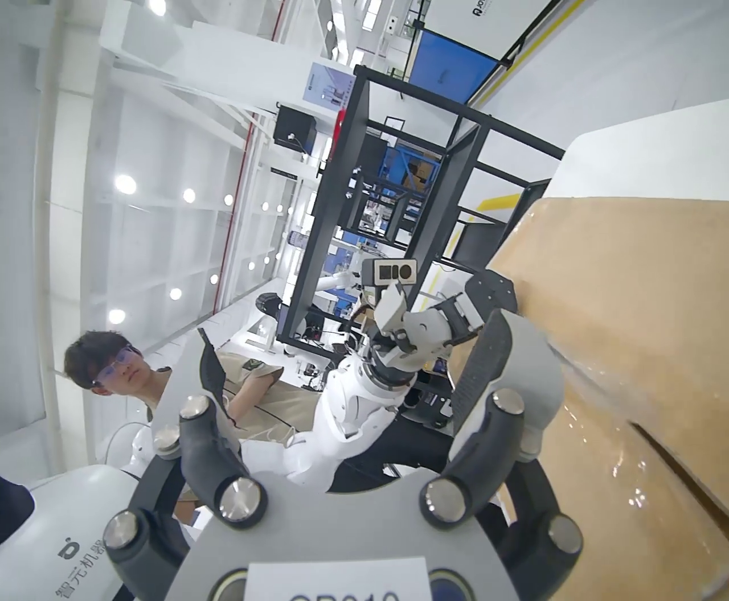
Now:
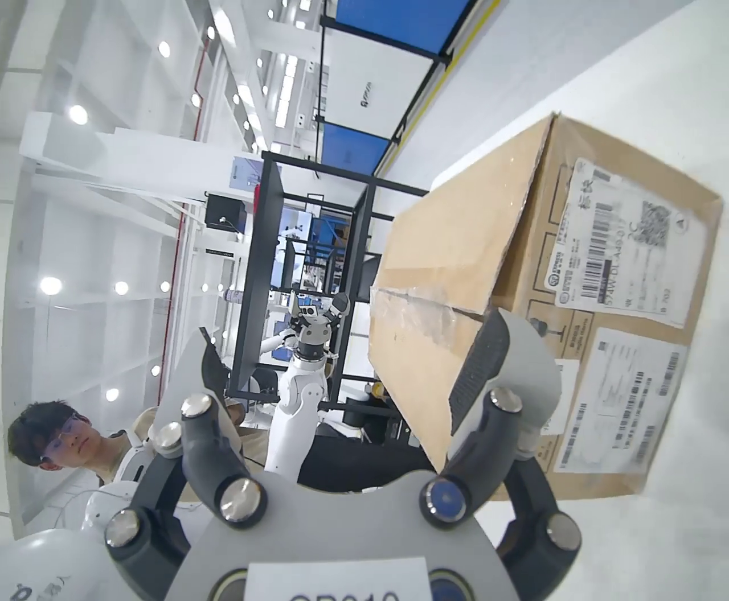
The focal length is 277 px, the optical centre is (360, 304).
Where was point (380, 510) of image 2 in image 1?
on the gripper
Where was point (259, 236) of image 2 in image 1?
[337, 168]
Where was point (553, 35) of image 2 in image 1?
out of view
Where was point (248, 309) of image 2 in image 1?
[312, 253]
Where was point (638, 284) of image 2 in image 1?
out of view
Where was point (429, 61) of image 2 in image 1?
out of view
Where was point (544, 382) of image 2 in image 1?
on the gripper
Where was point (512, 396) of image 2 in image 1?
on the gripper
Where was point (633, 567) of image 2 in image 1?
out of view
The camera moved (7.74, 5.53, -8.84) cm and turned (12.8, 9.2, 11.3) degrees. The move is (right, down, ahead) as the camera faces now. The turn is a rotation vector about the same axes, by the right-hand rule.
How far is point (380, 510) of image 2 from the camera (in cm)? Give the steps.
Same point in image 1: it moves with the camera, so can't triangulate
Depth ≈ 5.7 cm
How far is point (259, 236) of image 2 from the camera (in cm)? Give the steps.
Same point in image 1: (337, 168)
Lens distortion: small
Without the rotation = (337, 168) rotated by (-12.8, -9.2, -11.3) degrees = (275, 246)
Shift in x = 275 − 259 = 16 px
Pixels from centre = 275 − 360 = -85 px
Depth = (focal length × move right − pixels from centre × move ahead) ÷ shift = (277 × 7.74 − (-85) × (-8.84)) ÷ 16 = (2143.98 − 751.4) ÷ 16 = 1392.58 ÷ 16 = 87.0 cm
